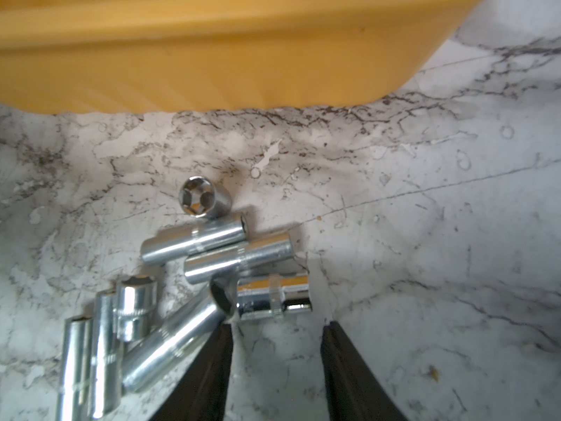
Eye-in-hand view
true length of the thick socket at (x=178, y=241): 2.0 inches
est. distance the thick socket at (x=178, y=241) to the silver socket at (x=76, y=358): 2.5 inches
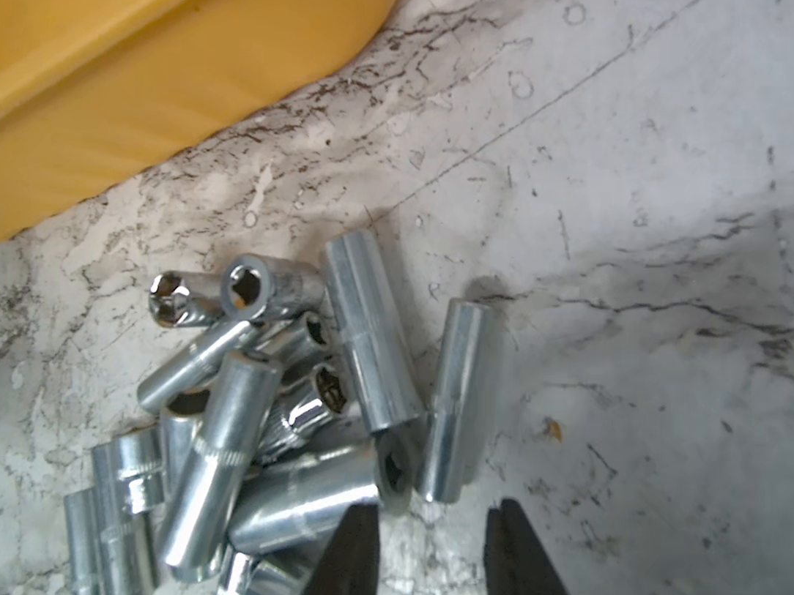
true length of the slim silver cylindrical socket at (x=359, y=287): 1.9 inches
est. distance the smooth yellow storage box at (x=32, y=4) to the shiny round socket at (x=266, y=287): 7.2 inches
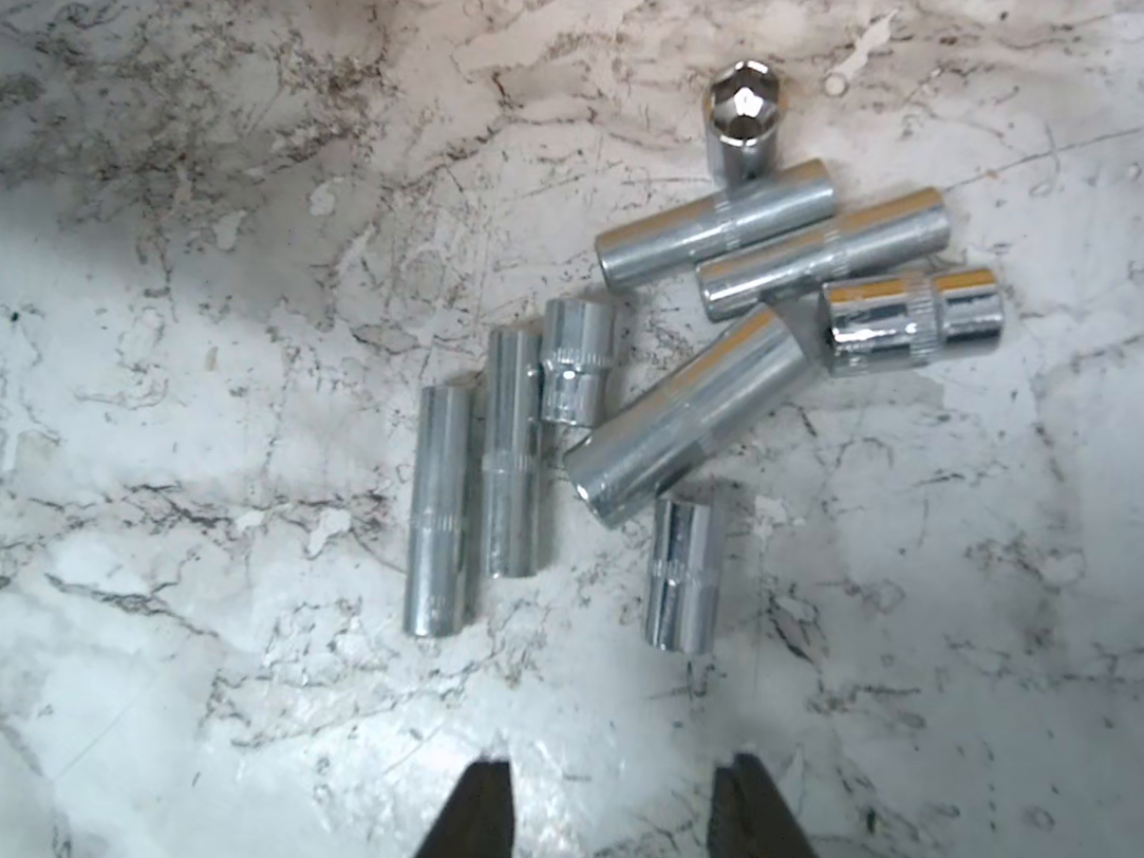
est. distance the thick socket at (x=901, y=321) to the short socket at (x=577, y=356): 2.4 inches
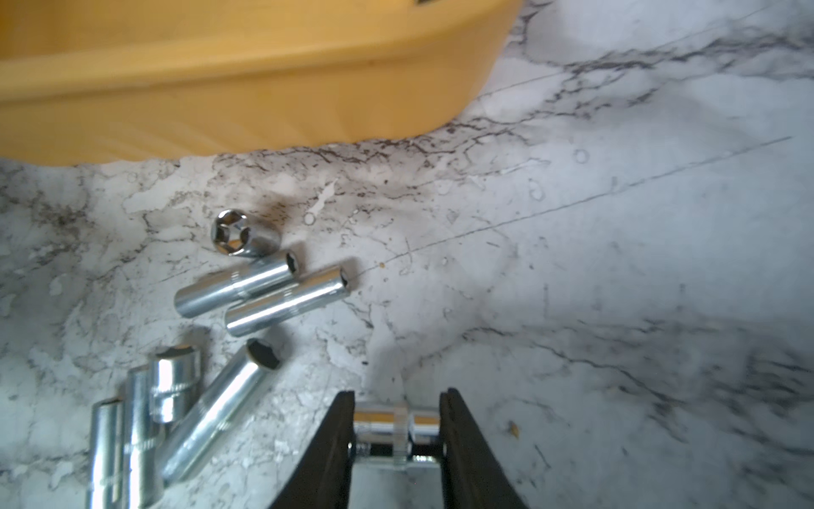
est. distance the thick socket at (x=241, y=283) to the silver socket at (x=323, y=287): 1.3 inches
